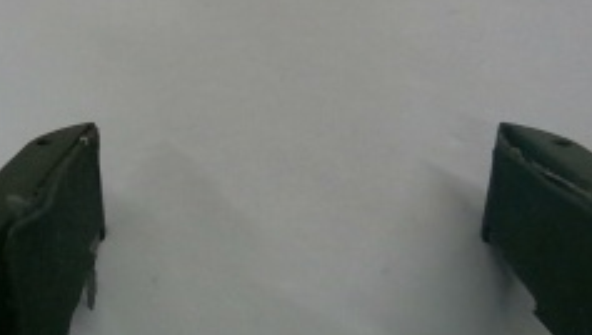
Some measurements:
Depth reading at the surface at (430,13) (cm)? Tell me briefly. Looks like 14.8cm.
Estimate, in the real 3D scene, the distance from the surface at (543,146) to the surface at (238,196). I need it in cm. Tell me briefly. The distance is about 6.2cm.
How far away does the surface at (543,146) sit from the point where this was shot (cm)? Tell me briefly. About 8.9cm.
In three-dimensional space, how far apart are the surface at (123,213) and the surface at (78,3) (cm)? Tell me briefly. Estimated: 6.6cm.
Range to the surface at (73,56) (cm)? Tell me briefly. Depth: 13.0cm.
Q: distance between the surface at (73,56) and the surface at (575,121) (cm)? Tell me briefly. Around 12.5cm.
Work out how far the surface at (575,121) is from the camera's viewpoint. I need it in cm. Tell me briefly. I'd estimate 13.8cm.
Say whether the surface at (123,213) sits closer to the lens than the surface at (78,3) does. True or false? true
